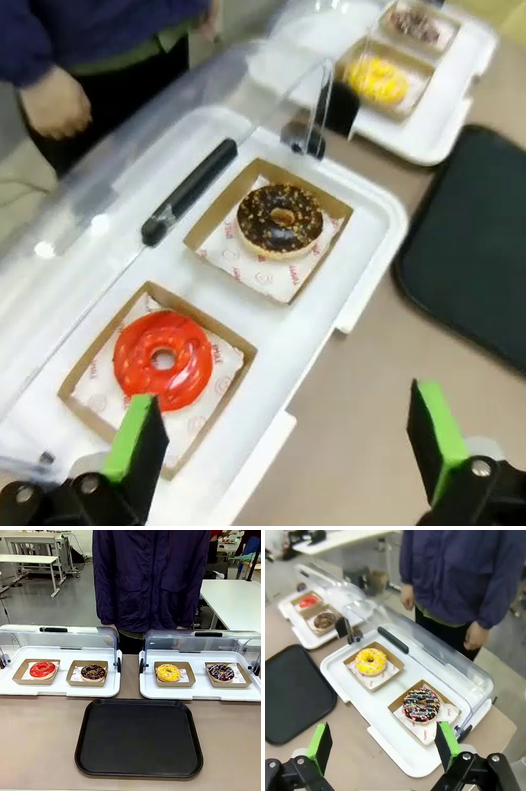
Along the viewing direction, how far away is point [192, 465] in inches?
14.8 inches
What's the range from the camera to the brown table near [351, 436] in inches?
16.0 inches
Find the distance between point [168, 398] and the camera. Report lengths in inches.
14.8 inches
